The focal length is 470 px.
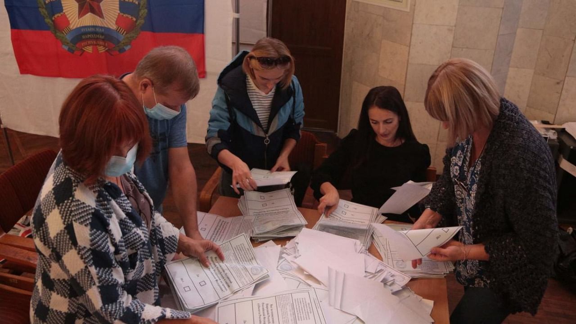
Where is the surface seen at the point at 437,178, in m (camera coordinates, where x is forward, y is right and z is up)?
(4.23, 1.34, -0.15)

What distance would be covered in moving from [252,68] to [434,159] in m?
2.45

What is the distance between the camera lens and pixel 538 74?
400 centimetres

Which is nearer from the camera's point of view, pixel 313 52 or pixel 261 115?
pixel 261 115

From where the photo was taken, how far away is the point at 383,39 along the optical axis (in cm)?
412

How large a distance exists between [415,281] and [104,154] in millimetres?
1202

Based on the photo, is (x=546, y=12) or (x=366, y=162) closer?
(x=366, y=162)

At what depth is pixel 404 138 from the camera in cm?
245

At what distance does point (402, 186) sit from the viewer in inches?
76.4

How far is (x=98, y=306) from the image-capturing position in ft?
3.57

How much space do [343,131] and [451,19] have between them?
177cm

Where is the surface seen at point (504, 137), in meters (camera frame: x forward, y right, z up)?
(1.50, 0.69, 0.08)

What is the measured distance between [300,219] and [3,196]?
1.32 m

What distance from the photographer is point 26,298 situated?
1.83m

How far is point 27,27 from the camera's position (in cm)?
360

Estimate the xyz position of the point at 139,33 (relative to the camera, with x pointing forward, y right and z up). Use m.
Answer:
(3.48, -1.10, 0.95)

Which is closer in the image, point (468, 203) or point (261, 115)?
point (468, 203)

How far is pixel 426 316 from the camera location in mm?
1537

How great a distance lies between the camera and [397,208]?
205 cm

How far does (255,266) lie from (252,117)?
2.84 feet

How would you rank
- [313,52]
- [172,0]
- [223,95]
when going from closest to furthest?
1. [223,95]
2. [172,0]
3. [313,52]

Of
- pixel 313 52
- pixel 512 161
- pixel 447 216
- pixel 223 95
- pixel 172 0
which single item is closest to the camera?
pixel 512 161

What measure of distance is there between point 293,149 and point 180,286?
1397mm
